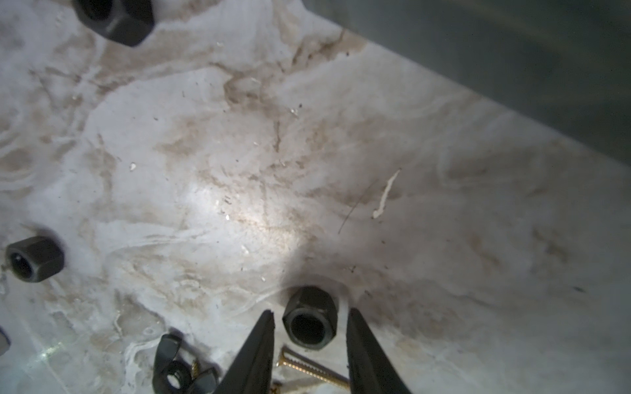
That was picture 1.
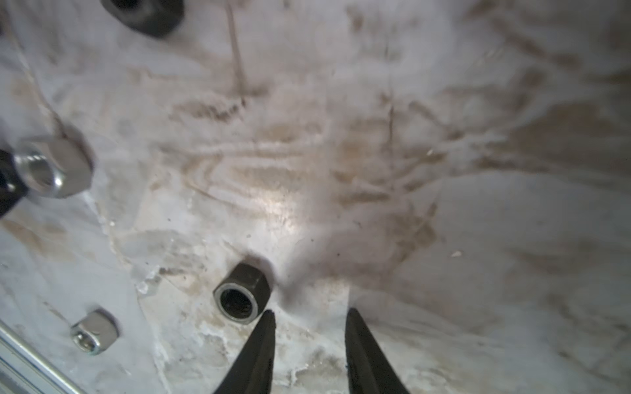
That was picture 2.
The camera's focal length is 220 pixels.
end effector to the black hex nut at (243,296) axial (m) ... 0.006
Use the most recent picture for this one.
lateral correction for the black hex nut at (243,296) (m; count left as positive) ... 0.028
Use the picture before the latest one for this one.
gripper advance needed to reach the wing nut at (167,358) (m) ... 0.009
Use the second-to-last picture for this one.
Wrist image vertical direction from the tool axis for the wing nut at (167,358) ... down
